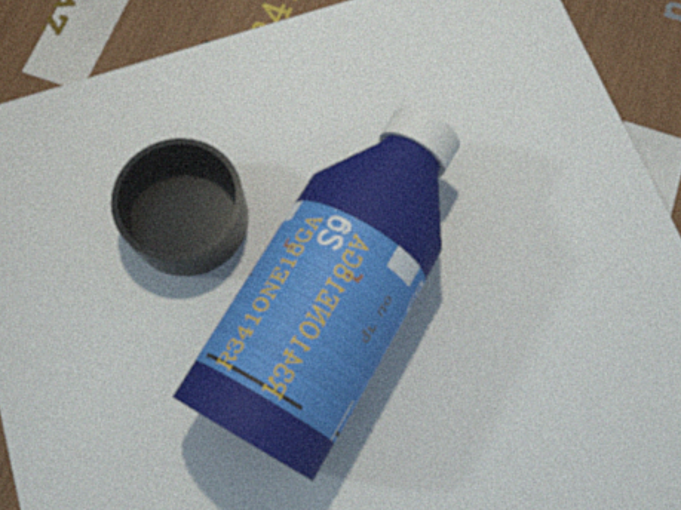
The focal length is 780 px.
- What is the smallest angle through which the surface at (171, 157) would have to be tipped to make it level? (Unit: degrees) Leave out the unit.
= 89
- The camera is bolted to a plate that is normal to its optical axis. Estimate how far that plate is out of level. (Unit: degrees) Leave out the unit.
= 17
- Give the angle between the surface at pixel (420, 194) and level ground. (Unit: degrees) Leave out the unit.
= 44
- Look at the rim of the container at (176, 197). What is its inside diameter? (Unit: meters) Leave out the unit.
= 0.047
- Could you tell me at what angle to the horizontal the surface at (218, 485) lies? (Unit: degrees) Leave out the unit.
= 0
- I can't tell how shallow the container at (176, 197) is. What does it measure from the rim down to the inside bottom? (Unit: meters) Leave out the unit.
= 0.020
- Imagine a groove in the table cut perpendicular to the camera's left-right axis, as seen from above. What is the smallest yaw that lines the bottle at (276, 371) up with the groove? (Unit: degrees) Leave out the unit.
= 31
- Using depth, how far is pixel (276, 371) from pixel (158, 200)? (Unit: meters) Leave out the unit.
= 0.112
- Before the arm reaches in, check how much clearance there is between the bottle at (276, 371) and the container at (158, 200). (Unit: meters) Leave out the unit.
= 0.018
